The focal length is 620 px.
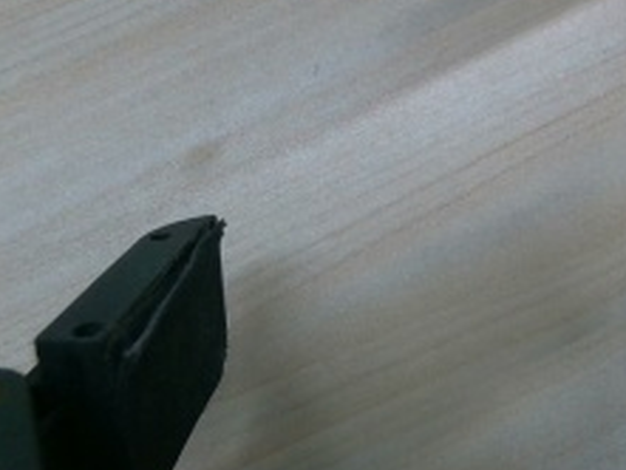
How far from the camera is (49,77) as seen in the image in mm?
126

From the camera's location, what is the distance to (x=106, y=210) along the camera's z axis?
12.2 cm

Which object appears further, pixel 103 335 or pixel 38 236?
pixel 38 236

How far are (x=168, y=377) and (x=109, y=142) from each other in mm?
62

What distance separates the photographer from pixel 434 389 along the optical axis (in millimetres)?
113

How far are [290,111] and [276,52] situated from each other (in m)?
0.013

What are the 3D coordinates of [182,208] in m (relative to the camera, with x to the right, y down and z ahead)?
(-0.024, -0.005, 0.121)

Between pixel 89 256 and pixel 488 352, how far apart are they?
0.252 feet

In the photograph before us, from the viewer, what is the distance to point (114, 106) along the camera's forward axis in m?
0.124

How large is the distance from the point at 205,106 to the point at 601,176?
79 mm

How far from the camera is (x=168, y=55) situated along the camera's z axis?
125mm

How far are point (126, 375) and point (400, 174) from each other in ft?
0.221

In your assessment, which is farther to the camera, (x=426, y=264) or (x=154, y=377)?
(x=426, y=264)

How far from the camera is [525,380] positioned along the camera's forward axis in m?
0.112

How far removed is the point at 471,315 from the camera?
114 millimetres

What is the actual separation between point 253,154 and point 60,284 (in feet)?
0.140

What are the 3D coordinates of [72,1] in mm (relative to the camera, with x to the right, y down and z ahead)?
(-48, -47, 128)

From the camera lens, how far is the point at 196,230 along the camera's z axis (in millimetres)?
89

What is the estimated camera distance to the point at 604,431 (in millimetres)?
109

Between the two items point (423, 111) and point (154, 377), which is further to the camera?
point (423, 111)

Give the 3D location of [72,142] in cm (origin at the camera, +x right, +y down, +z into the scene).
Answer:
(-4.6, -1.8, 12.4)
